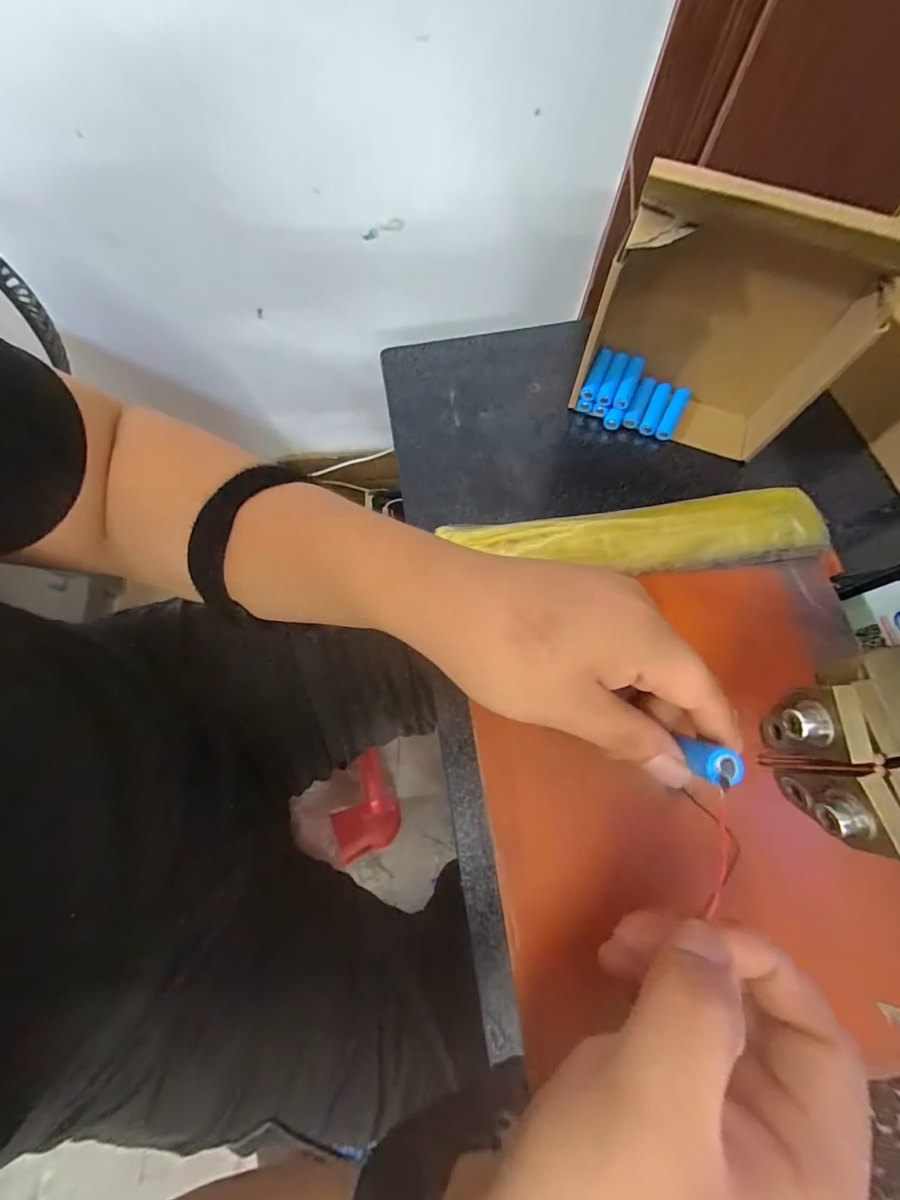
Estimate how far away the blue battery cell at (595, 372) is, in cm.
39.3
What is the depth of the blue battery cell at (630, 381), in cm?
38.8
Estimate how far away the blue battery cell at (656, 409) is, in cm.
39.3
